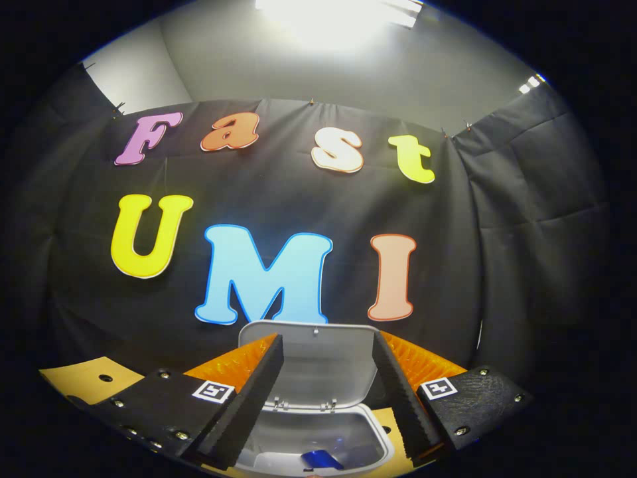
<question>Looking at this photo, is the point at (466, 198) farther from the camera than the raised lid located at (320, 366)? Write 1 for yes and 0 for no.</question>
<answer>1</answer>
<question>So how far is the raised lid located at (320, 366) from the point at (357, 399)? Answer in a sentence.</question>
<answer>Measured in 3D, the distance from the raised lid located at (320, 366) to the point at (357, 399) is 11.5 cm.</answer>
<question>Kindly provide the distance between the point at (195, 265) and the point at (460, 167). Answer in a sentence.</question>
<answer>Measured point to point, the point at (195, 265) and the point at (460, 167) are 102.3 cm apart.</answer>
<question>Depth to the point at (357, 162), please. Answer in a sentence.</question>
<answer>The distance from the camera to the point at (357, 162) is 64.5 cm.</answer>
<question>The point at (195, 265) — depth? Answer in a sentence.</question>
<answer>The scene depth at the point at (195, 265) is 49.0 cm.</answer>
